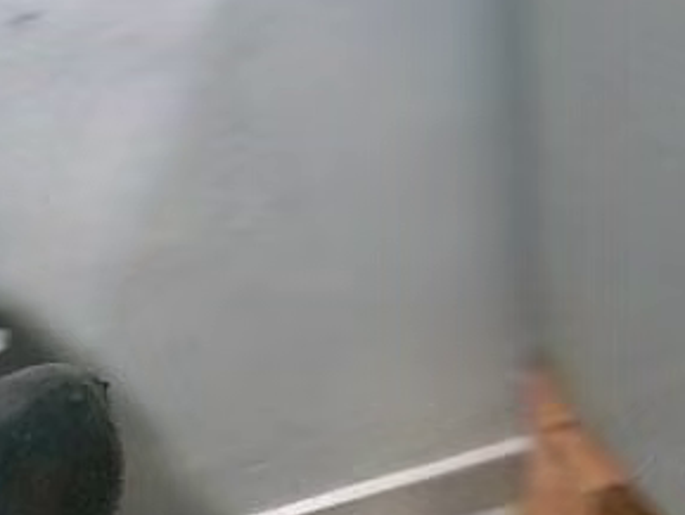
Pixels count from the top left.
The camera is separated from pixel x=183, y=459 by 36.8 inches.
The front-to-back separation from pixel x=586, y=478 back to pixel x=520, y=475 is 7.2 inches.
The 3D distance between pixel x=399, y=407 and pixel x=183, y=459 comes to 8.7 inches.
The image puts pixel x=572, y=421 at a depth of 36.1 inches.
